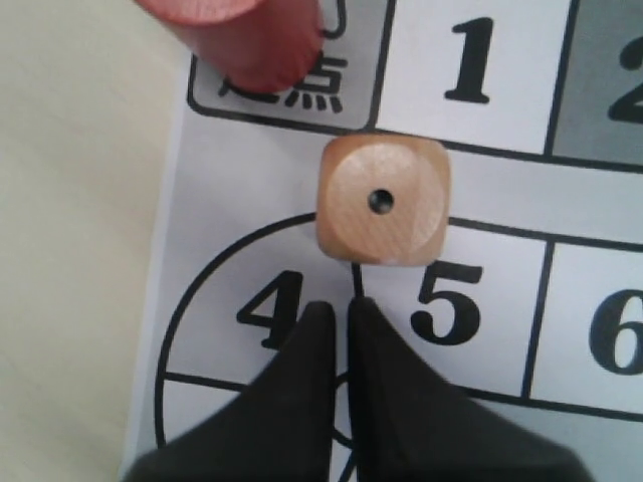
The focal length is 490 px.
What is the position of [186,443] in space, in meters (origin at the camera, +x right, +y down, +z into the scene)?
(-0.016, 0.027, 0.061)

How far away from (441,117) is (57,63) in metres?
0.11

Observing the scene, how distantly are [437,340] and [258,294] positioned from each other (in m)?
0.05

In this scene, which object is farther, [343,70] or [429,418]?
[343,70]

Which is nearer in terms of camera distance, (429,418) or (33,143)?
(429,418)

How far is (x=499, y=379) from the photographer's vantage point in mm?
137

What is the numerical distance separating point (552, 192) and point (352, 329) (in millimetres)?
71

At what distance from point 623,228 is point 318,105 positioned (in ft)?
0.29

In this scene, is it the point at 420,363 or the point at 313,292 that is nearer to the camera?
the point at 420,363

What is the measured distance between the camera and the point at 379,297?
13.9 cm

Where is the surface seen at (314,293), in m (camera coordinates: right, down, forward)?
(-0.002, 0.020, 0.140)

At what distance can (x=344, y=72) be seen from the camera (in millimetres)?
137

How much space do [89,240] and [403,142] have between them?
0.312ft

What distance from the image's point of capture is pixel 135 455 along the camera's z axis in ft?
0.48

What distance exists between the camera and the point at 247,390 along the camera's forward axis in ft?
0.25

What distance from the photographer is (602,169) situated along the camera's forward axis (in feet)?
0.44

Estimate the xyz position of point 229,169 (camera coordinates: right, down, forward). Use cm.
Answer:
(-2.6, -1.5, 14.0)

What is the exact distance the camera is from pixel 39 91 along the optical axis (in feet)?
0.47

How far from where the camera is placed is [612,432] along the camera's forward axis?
0.442 ft

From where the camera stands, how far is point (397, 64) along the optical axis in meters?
0.14

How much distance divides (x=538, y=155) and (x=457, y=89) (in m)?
0.03
